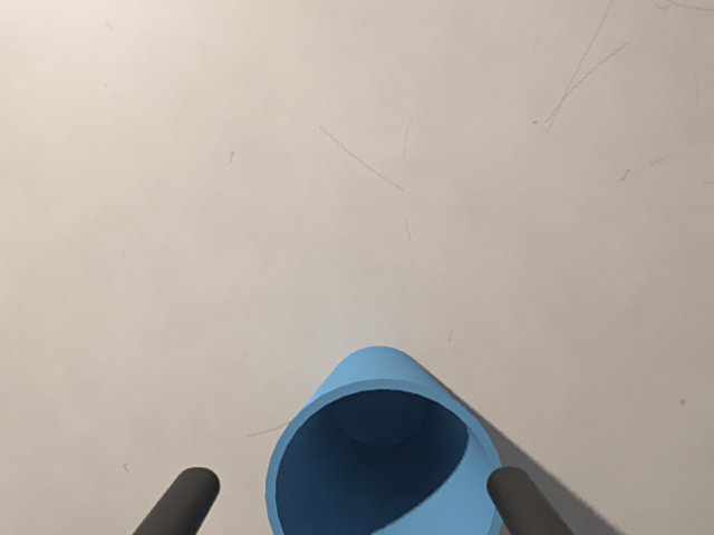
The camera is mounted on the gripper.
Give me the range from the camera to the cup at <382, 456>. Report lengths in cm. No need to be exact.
20 centimeters, roughly.
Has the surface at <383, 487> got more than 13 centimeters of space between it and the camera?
Yes.
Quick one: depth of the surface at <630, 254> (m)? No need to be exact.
I'd say 0.20 meters.
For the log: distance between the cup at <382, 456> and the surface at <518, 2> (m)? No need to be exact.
It's about 0.21 meters.
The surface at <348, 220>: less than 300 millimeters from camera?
Yes.
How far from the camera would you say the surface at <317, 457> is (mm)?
175 millimeters.
